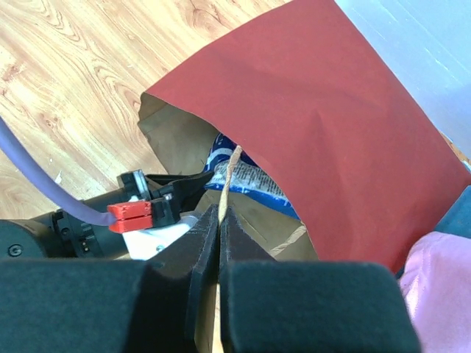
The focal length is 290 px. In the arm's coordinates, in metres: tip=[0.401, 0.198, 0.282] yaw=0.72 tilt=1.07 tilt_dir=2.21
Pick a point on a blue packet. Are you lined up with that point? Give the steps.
Blue packet: at (251, 182)
Going straight down, the gripper lands at: (199, 223)
Error right in the image ≈ 0.045 m
Error up in the image ≈ 0.039 m
Image right, in the arm's axes = (cos(yaw), sin(yaw)) = (cos(0.72), sin(0.72)) = (0.752, 0.659)
Image up, in the arm's axes = (-sin(yaw), cos(yaw)) = (-0.659, 0.752)
Move = error right × image right + error up × image up = 0.045 × (0.752, 0.659) + 0.039 × (-0.659, 0.752) = (0.008, 0.059) m
Target = tip + move = (0.401, 0.198) + (0.008, 0.059) = (0.409, 0.257) m
Length of the move = √(0.008² + 0.059²) = 0.060 m
Lined up (within 0.02 m)? 0.060 ≥ 0.02, so no
